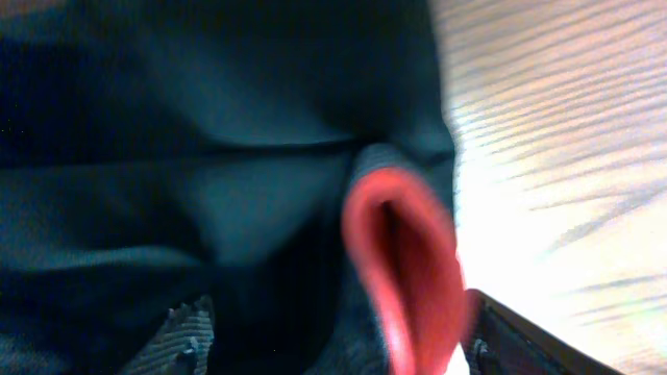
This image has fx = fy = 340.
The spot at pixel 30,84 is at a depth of 118 mm.
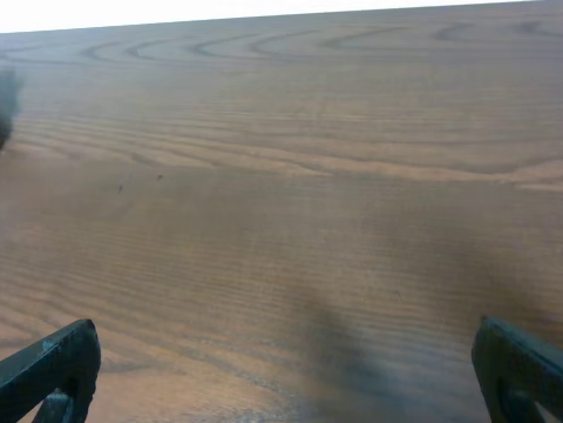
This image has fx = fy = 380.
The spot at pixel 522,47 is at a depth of 407 mm.
